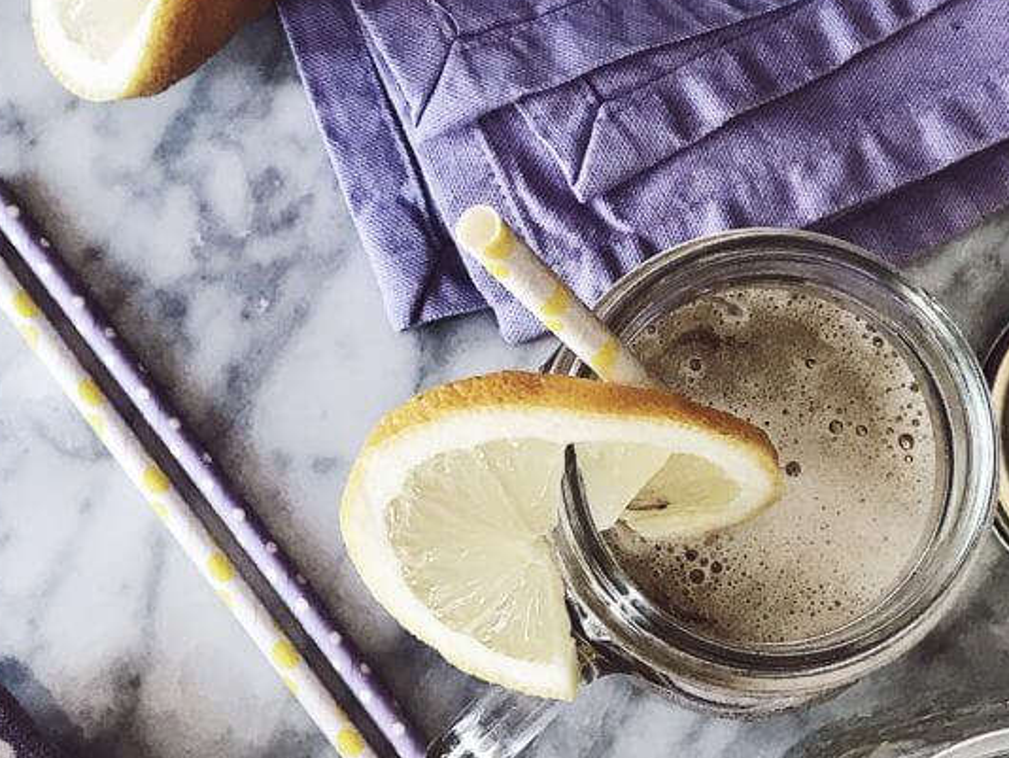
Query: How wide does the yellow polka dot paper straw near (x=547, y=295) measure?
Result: 7 mm
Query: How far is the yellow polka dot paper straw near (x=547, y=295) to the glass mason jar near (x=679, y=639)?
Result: 67 mm
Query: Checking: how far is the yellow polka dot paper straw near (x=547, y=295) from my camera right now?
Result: 415 mm
